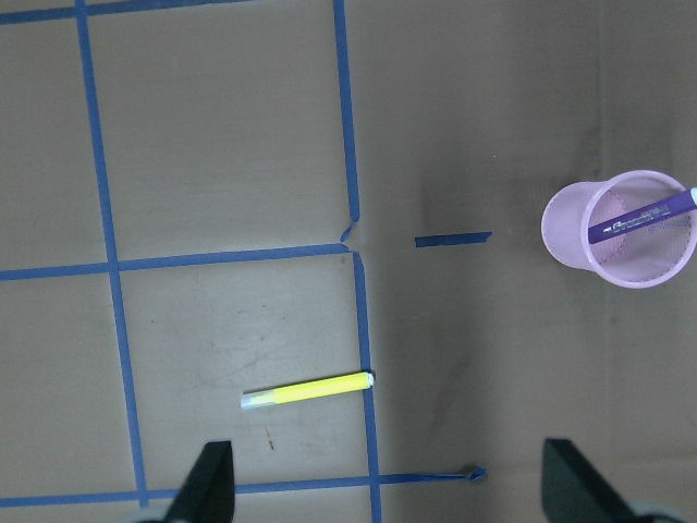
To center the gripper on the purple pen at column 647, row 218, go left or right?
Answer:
right
